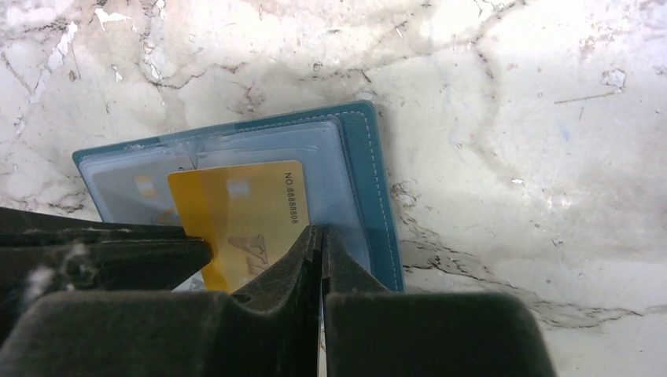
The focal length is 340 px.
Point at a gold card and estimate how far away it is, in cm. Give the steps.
Pixel: (241, 207)
Edges: (186, 233), (308, 220)
Span in the image = sqrt((308 - 186)^2 + (233 - 220)^2) = 123 px
Physical span ≈ 5.7 cm
Depth = focal length * physical span / span in the image = 340 * 5.7 / 123 = 15.8 cm
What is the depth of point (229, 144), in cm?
14.8
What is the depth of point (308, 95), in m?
0.142
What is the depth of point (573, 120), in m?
0.117
